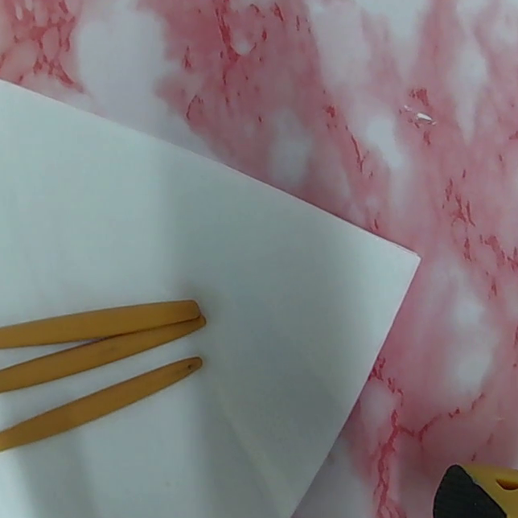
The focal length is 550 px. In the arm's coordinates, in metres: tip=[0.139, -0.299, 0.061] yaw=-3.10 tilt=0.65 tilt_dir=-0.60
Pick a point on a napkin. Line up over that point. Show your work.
Napkin: pixel (145, 515)
Where the gripper would land: (277, 391)
Error right in the picture ≈ -0.043 m
Error up in the picture ≈ -0.055 m
Picture right, in the arm's axes = (cos(yaw), sin(yaw)) = (cos(-3.10), sin(-3.10)) = (-0.999, -0.042)
Picture up, in the arm's axes = (-sin(yaw), cos(yaw)) = (0.042, -0.999)
Move = error right × picture right + error up × picture up = -0.043 × (-0.999, -0.042) + (-0.055) × (0.042, -0.999) = (0.041, 0.057) m
Goal = tip + move = (0.139, -0.299) + (0.041, 0.057) = (0.180, -0.242) m
Distance to move = √(0.041² + 0.057²) = 0.070 m
Lined up before the move (within 0.02 m)? 0.070 ≥ 0.02, so no
